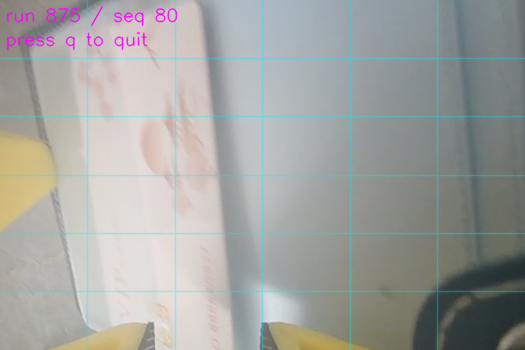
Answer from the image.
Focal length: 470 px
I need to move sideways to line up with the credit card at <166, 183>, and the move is 1.0 centimeters to the left.
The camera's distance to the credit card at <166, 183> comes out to 11.5 centimeters.
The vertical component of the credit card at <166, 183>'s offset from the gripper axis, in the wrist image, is 1.9 centimeters up.
